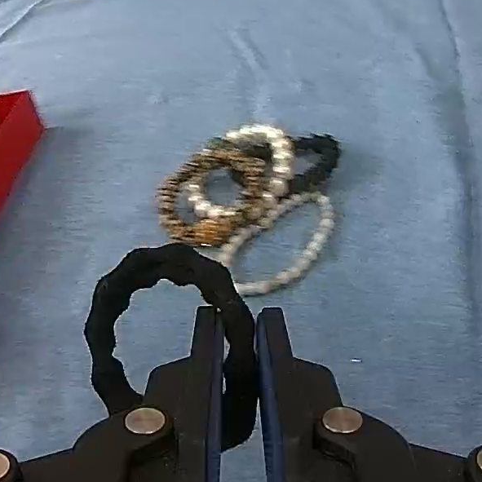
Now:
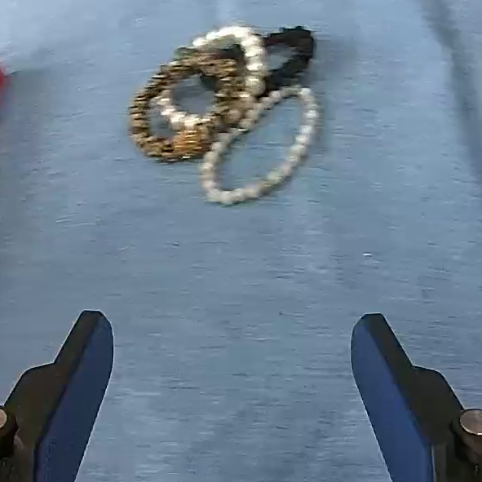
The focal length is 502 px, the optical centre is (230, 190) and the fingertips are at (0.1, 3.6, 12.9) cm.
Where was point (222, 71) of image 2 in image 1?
[250, 170]
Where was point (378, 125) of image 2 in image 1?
[385, 240]
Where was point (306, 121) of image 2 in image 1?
[320, 228]
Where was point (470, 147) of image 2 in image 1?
[465, 273]
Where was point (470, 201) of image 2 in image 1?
[457, 325]
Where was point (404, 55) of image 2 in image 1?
[419, 175]
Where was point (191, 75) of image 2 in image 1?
[221, 167]
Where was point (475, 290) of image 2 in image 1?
[447, 406]
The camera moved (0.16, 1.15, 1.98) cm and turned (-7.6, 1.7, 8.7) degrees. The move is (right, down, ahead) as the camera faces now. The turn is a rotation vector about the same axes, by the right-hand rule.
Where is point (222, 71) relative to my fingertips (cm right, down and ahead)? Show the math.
In image 1: (250, 170)
Lens distortion: too large to triangulate
Depth ≈ 24.2 cm
Right of the camera ≈ -0.4 cm
Down from the camera ≈ -5.9 cm
Offset = (right, down, depth) - fingertips = (-0.4, -5.9, 24.2) - (0.1, 3.6, 12.9) = (-0.5, -9.5, 11.3) cm
Would closing now pinch that exact spot? no
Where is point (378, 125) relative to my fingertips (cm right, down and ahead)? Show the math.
In image 1: (385, 240)
Lens distortion: too large to triangulate
Depth ≈ 21.3 cm
Right of the camera ≈ 6.5 cm
Down from the camera ≈ -2.9 cm
Offset = (right, down, depth) - fingertips = (6.5, -2.9, 21.3) - (0.1, 3.6, 12.9) = (6.4, -6.5, 8.4) cm
Would closing now pinch that exact spot? no
